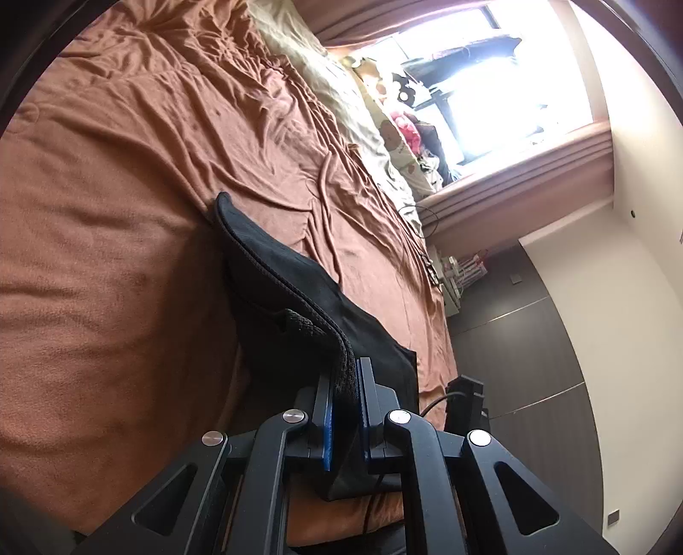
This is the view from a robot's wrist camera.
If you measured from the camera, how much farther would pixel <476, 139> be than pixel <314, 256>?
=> Approx. 1.61 m
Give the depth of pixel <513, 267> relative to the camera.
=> Approx. 1.76 m
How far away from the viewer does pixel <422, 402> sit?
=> Approx. 0.54 m
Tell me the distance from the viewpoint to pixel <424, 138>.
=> Approx. 1.51 m
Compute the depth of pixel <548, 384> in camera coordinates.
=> Approx. 1.19 m
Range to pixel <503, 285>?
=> Approx. 1.75 m
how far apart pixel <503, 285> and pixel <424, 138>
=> Approx. 1.24 m
